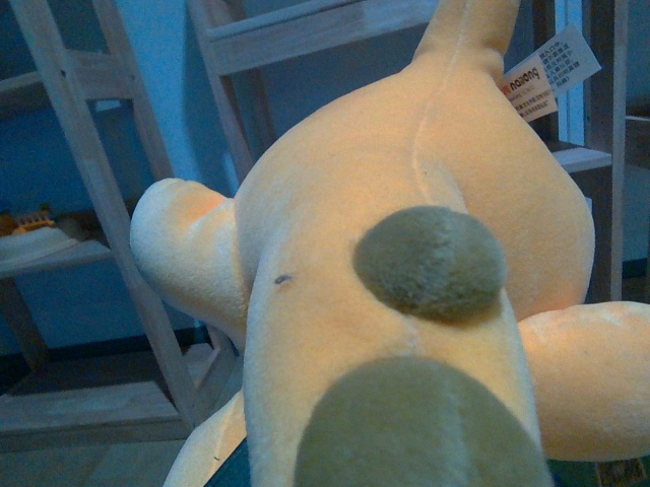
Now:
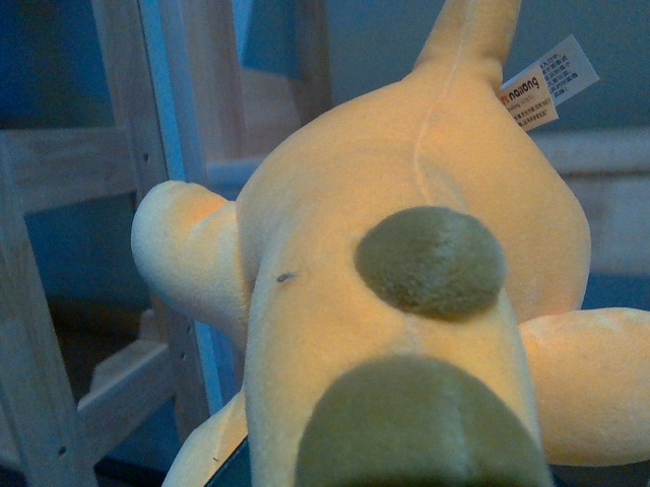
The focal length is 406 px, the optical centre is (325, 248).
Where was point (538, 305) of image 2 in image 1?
moved
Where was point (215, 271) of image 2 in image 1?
moved
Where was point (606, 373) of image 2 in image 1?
moved
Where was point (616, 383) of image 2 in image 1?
moved
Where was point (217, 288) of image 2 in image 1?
moved
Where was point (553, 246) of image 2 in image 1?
moved
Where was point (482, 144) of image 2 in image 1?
moved
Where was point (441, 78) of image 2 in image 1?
moved
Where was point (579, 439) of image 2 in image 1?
moved
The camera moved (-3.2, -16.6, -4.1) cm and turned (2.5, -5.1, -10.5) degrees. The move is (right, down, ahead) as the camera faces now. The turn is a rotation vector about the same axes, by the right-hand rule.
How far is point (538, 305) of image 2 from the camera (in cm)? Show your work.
Same point in image 1: it moved, so can't triangulate
Depth by eye: about 11.2 cm
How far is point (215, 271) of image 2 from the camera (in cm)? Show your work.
Same point in image 1: it moved, so can't triangulate
Depth by eye: about 11.8 cm
